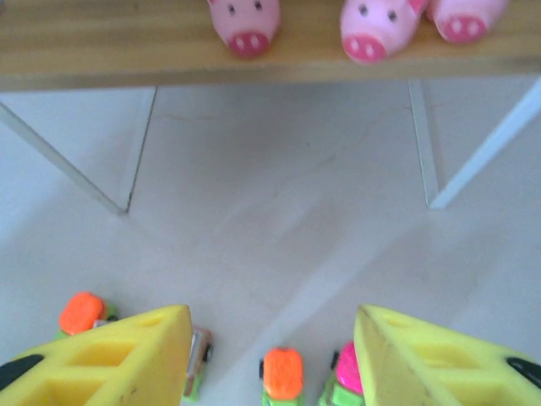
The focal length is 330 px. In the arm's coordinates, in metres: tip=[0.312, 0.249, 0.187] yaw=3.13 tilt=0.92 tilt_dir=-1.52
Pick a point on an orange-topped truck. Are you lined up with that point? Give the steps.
Orange-topped truck: at (281, 373)
Where the gripper would land if lowered straight down: (290, 347)
Offset right in the picture ≈ -0.006 m
Offset up in the picture ≈ -0.017 m
Picture right, in the arm's axes = (cos(yaw), sin(yaw)) = (cos(3.13), sin(3.13)) = (-1.000, 0.012)
Picture up, in the arm's axes = (-sin(yaw), cos(yaw)) = (-0.012, -1.000)
Move = offset right × picture right + offset up × picture up = -0.006 × (-1.000, 0.012) + (-0.017) × (-0.012, -1.000) = (0.006, 0.017) m
New position = tip + move = (0.312, 0.249) + (0.006, 0.017) = (0.318, 0.266) m
Distance to move = √(0.006² + 0.017²) = 0.018 m
Lined up (within 0.02 m)? 0.018 < 0.02, so yes
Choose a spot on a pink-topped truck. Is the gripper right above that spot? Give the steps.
Pink-topped truck: at (345, 376)
Where the gripper would land if lowered straight down: (290, 347)
Offset right in the picture ≈ 0.034 m
Offset up in the picture ≈ -0.019 m
Picture right, in the arm's axes = (cos(yaw), sin(yaw)) = (cos(3.13), sin(3.13)) = (-1.000, 0.012)
Picture up, in the arm's axes = (-sin(yaw), cos(yaw)) = (-0.012, -1.000)
Move = offset right × picture right + offset up × picture up = 0.034 × (-1.000, 0.012) + (-0.019) × (-0.012, -1.000) = (-0.034, 0.019) m
New position = tip + move = (0.312, 0.249) + (-0.034, 0.019) = (0.278, 0.268) m
Distance to move = √((-0.034)² + 0.019²) = 0.039 m
Lined up (within 0.02 m)? 0.039 ≥ 0.02, so no
